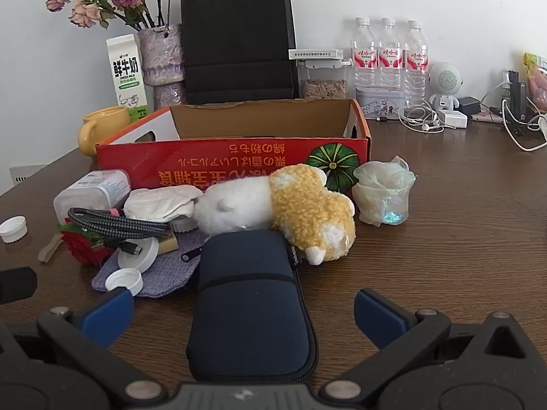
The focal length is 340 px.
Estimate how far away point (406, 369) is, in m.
0.063
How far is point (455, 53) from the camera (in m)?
0.650
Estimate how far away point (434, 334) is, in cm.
7.3
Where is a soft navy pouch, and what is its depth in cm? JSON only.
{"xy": [252, 330], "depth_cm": 17.9}
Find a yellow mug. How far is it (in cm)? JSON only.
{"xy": [101, 124], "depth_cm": 58.3}
